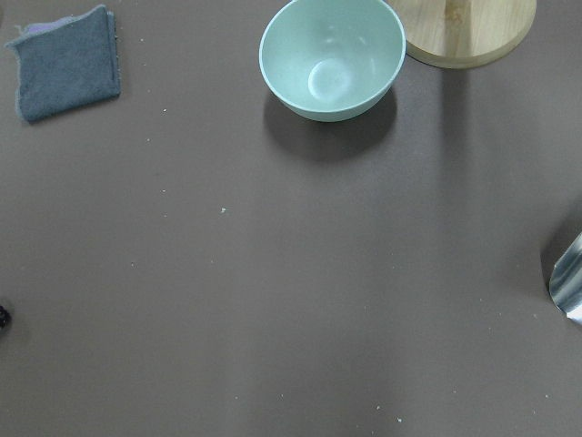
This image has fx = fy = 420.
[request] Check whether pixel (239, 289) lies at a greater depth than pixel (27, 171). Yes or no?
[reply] No
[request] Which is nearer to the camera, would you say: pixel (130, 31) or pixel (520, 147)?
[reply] pixel (520, 147)
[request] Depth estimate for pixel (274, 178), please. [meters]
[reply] 0.422
